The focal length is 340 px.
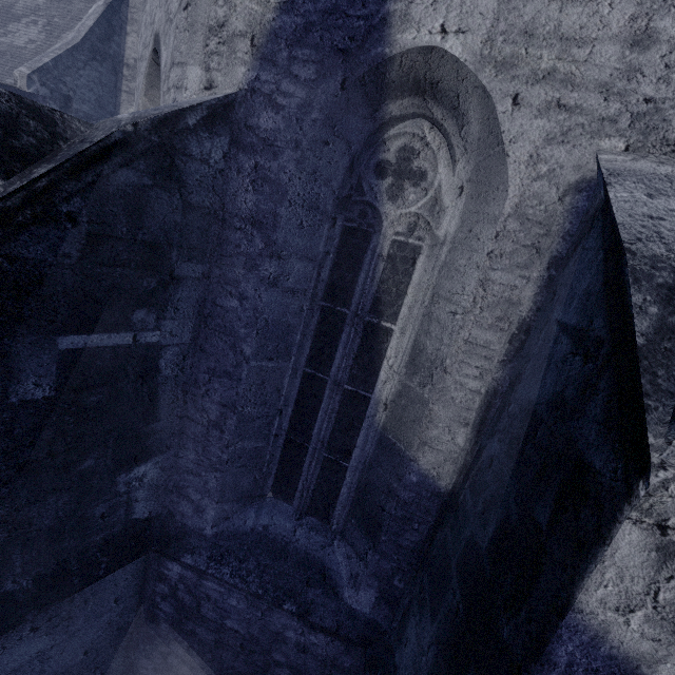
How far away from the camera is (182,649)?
10.4 ft

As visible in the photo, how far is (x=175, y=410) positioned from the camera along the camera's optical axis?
8.98ft

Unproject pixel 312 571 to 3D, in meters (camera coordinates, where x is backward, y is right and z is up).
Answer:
(-2.88, -0.21, -1.99)

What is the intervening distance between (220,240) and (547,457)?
236cm

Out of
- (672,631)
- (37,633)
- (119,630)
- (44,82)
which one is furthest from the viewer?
(44,82)

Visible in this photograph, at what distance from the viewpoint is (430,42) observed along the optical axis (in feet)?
6.26

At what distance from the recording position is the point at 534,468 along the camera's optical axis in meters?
1.60

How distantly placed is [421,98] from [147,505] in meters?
3.74

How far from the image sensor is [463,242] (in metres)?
2.18

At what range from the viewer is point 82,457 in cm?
231

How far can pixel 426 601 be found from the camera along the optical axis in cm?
229

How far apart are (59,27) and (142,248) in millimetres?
14543

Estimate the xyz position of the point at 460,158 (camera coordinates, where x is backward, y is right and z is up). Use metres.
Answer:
(-2.18, 0.79, 1.16)

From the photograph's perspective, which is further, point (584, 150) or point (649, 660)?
point (584, 150)

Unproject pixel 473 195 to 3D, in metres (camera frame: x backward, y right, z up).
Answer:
(-2.14, 0.86, 0.90)

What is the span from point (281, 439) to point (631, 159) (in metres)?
3.00

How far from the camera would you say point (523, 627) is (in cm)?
133

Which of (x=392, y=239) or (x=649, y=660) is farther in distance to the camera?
(x=392, y=239)

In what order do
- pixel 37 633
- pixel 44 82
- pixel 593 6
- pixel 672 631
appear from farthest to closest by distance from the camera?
pixel 44 82
pixel 37 633
pixel 593 6
pixel 672 631

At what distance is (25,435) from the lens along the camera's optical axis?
200 cm

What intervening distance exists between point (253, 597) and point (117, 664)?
1.83m

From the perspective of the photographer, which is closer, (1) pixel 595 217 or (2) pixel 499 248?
(1) pixel 595 217

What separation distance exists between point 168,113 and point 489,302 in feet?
7.17
